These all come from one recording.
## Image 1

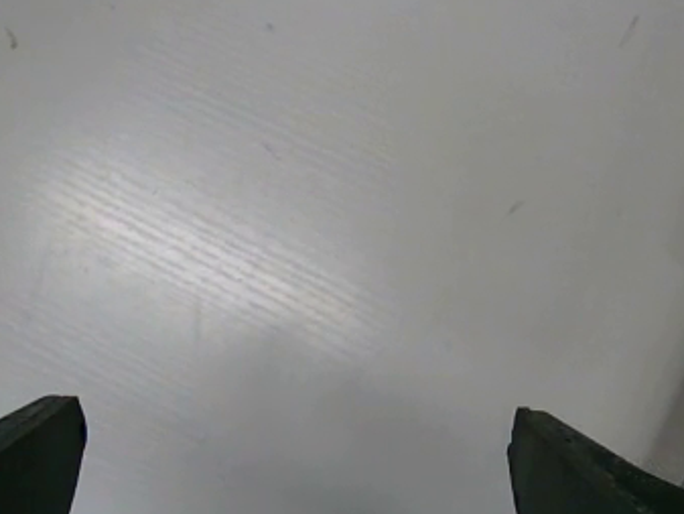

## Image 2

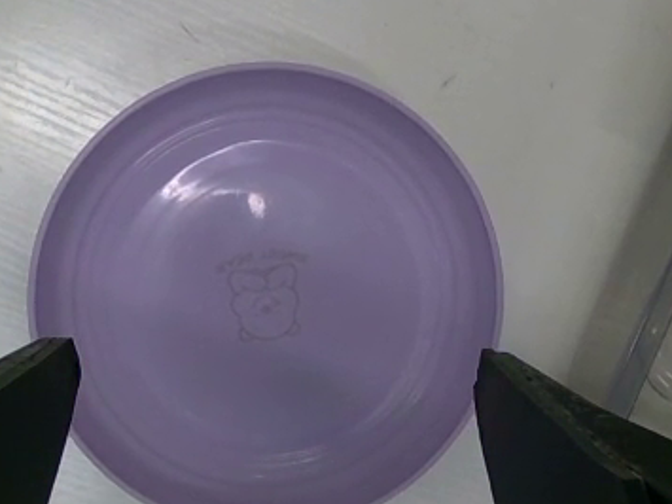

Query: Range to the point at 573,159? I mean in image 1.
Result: 38.2cm.
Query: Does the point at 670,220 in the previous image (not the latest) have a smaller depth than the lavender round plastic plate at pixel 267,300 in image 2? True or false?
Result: False.
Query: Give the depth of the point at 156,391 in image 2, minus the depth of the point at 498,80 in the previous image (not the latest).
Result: -5.9cm.
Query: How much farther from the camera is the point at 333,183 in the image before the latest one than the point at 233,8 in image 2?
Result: 4.9cm.
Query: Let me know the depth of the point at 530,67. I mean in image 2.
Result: 34.5cm.
